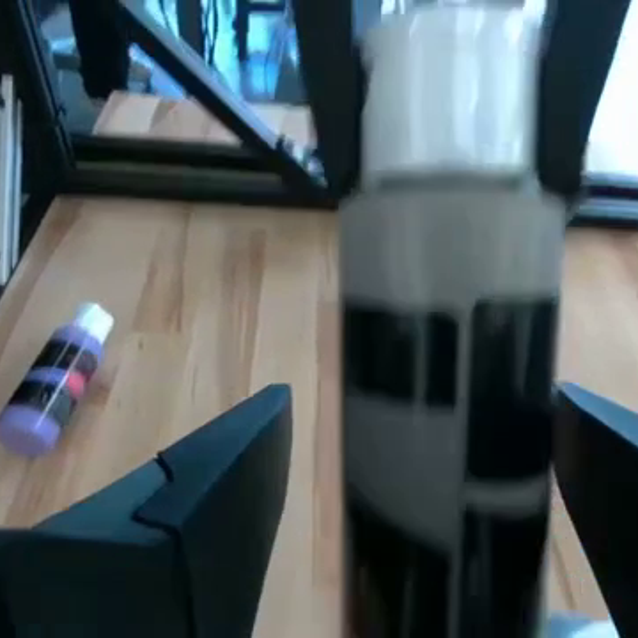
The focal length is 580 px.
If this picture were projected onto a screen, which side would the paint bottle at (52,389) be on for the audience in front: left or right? left
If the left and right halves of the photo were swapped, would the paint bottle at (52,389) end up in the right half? yes
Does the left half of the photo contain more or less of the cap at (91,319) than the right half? more
